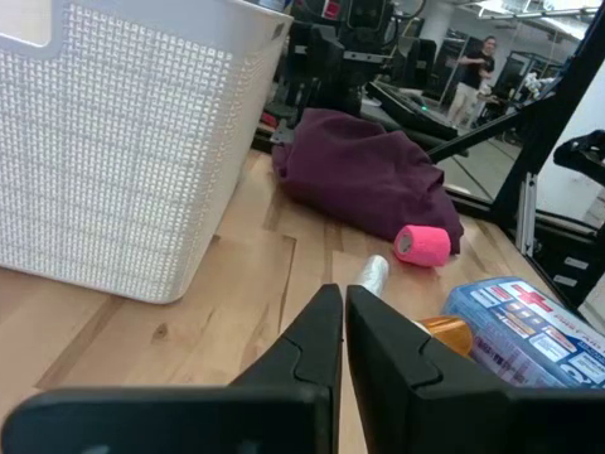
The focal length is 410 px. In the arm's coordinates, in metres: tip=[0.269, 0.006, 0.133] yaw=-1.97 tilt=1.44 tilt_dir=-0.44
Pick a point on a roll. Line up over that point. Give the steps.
Roll: at (422, 245)
Where the gripper would land: below the image
Gap right in the image ≈ 0.170 m
Gap up in the image ≈ 0.332 m
Image right, in the arm's axes = (cos(yaw), sin(yaw)) = (cos(-1.97), sin(-1.97)) = (-0.389, -0.921)
Image up, in the arm's axes = (-sin(yaw), cos(yaw)) = (0.921, -0.389)
Move = gap right × image right + gap up × image up = 0.170 × (-0.389, -0.921) + 0.332 × (0.921, -0.389) = (0.240, -0.286) m
New position = tip + move = (0.269, 0.006) + (0.240, -0.286) = (0.509, -0.280) m
Distance to move = √(0.240² + (-0.286)²) = 0.373 m
Already lined up (within 0.02 m)? 0.373 ≥ 0.02, so no
